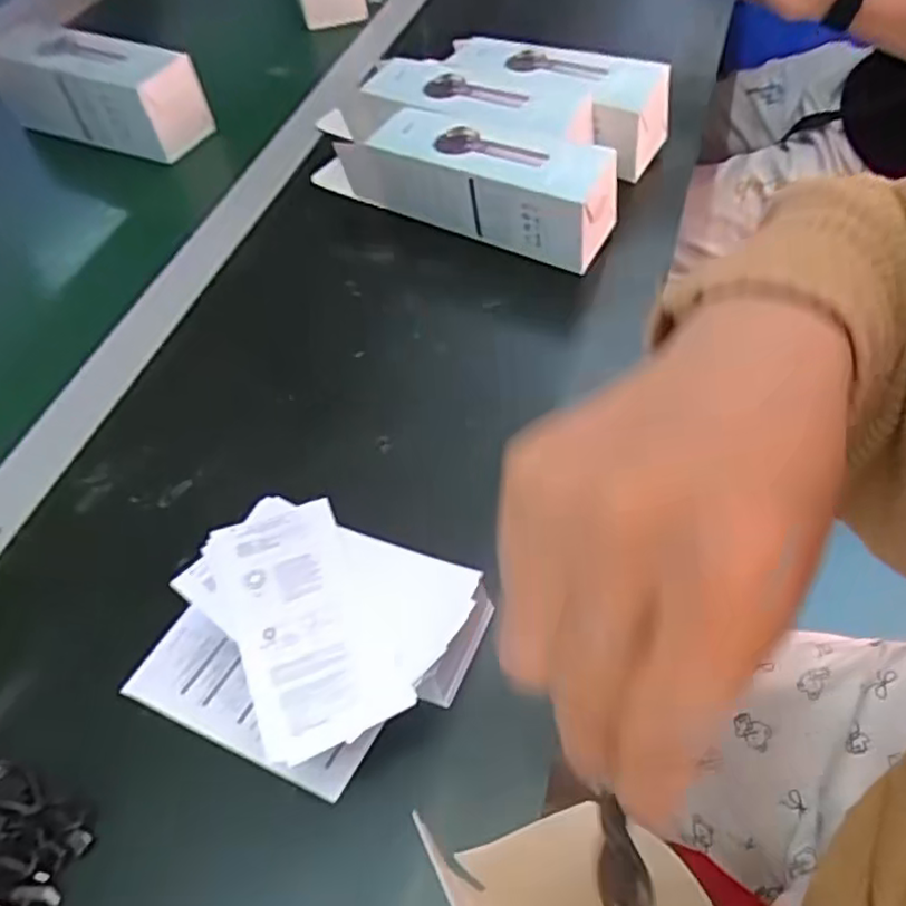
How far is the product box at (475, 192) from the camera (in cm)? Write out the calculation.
Edges: (336, 145), (607, 238)
Actual span ≈ 20.3 cm
Apparent span = √((607 − 336)² + (238 − 145)²) = 287 px
Focal length ≈ 740 px
Distance from the camera = focal length × actual span / apparent span = 740 × 20.3 / 287 = 52.3 cm
